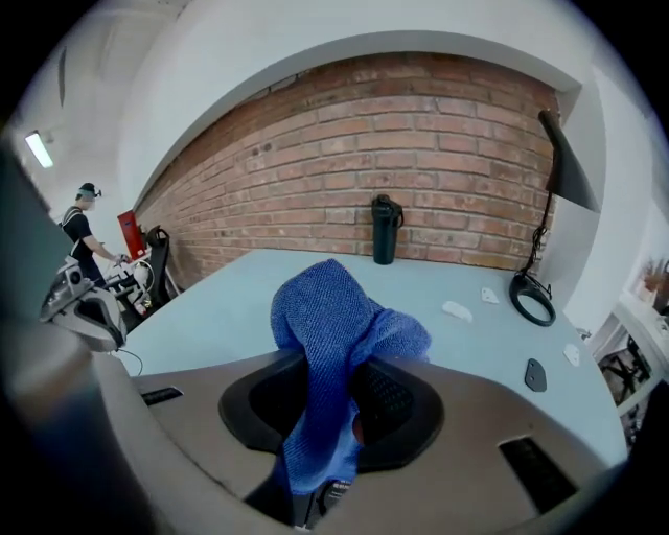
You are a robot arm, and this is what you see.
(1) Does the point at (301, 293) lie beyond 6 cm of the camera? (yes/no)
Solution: yes
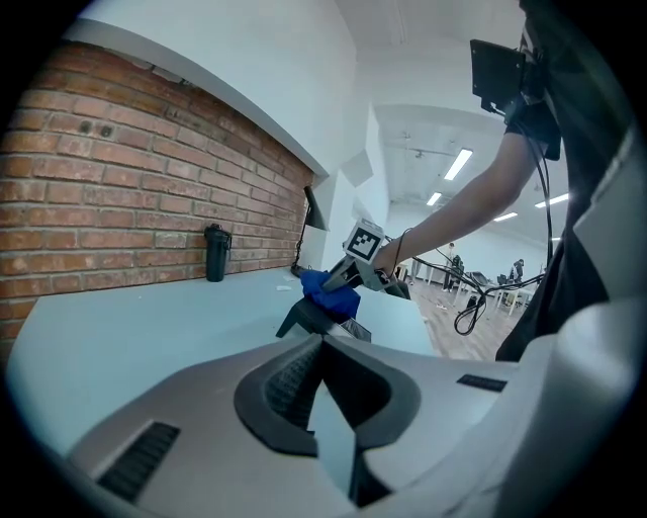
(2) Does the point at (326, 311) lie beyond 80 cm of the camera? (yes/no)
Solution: no
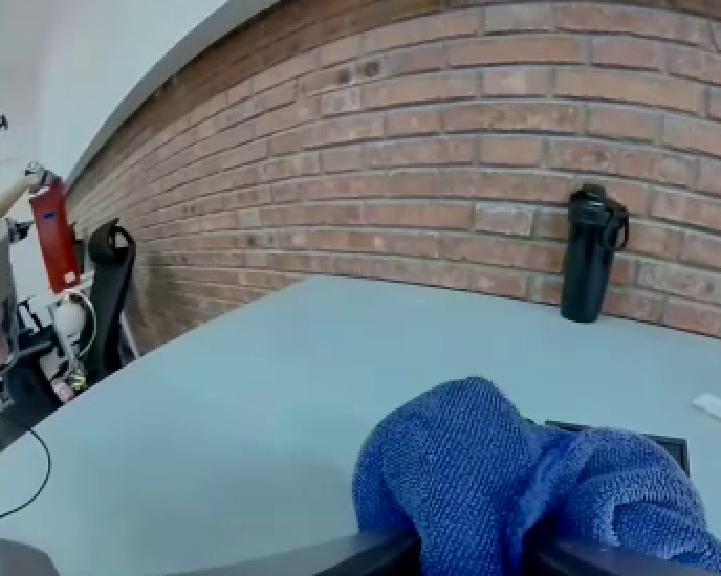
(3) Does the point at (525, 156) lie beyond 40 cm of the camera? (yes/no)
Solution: yes
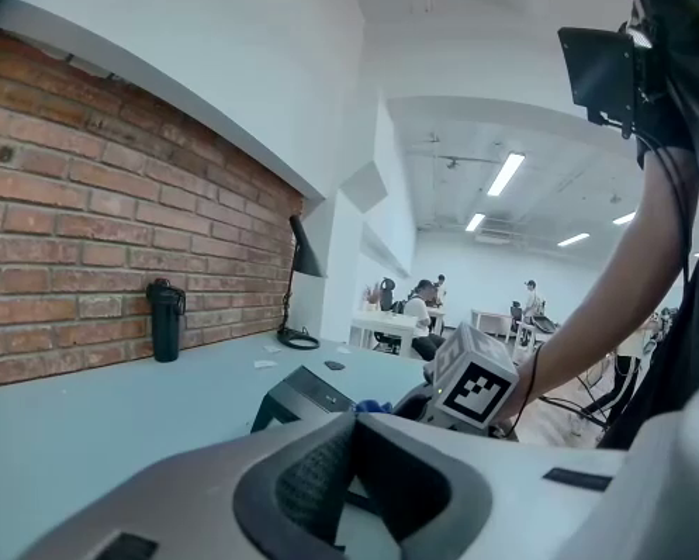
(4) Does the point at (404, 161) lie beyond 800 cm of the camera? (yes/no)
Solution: no
